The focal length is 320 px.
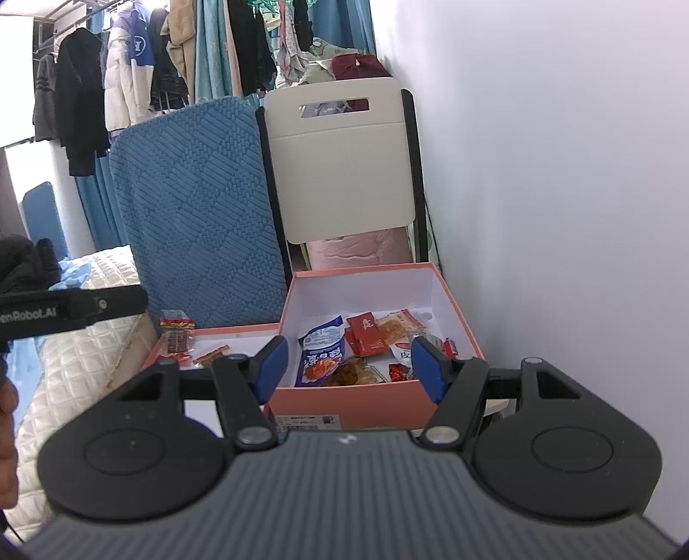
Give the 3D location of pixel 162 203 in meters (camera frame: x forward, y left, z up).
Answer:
(0.582, 0.393, 0.113)

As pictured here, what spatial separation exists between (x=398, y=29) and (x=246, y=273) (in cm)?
112.9

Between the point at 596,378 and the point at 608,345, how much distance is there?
7.1cm

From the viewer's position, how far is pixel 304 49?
1.146m

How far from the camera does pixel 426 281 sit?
0.661 m

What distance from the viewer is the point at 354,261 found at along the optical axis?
129.1 cm

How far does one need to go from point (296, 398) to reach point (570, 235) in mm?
501

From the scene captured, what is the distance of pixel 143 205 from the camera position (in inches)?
22.75

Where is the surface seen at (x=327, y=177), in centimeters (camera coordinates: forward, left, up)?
(63.4, 3.9, 16.4)

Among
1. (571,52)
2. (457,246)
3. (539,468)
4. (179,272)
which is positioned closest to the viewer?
(539,468)

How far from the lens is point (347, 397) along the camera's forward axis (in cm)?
37.5

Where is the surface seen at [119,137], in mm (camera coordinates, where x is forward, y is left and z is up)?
(520, 498, 261)

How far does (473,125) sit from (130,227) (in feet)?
2.829

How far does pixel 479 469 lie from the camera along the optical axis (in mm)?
42

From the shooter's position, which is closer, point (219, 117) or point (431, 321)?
point (219, 117)

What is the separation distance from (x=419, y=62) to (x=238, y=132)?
0.749 metres

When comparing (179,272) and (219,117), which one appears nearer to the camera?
(219,117)

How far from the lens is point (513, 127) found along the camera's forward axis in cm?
54.1

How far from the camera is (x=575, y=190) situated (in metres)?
0.404

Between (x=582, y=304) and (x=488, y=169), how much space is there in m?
0.401

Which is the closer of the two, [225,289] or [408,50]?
[225,289]

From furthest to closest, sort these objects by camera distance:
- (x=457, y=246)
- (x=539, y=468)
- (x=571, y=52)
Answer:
(x=457, y=246) > (x=571, y=52) > (x=539, y=468)

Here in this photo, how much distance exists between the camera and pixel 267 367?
0.094m
